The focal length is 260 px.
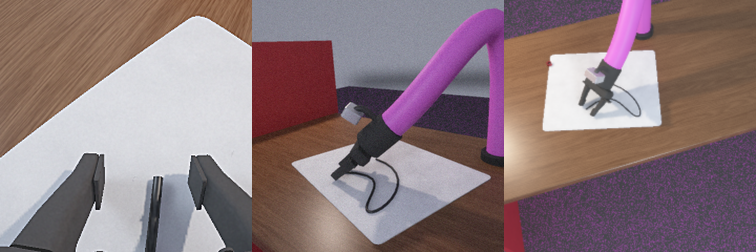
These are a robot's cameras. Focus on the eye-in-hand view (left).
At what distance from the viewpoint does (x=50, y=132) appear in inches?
6.30

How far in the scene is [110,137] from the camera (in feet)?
0.523

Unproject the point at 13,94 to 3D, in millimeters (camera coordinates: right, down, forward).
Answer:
(-83, -22, 176)

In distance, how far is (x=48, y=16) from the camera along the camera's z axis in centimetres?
21.8

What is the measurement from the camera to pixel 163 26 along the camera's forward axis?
0.210 m

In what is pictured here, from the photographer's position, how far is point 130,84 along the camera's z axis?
0.178 meters

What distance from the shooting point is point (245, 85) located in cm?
17.9

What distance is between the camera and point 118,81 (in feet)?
0.588

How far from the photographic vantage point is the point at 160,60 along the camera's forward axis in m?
0.189

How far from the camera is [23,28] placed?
21.0 cm
